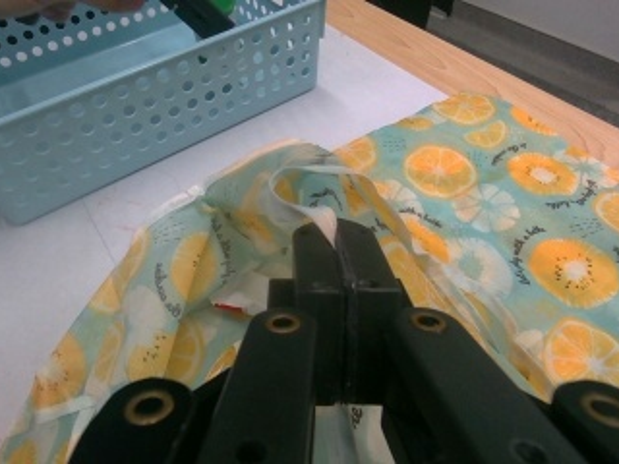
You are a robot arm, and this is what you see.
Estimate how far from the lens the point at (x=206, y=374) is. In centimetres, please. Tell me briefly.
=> 21.7 cm, roughly.
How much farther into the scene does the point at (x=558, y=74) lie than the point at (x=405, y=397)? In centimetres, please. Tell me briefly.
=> The gap is 139.7 cm.
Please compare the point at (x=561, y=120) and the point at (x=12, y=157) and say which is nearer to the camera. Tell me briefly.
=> The point at (x=12, y=157), by the look of it.
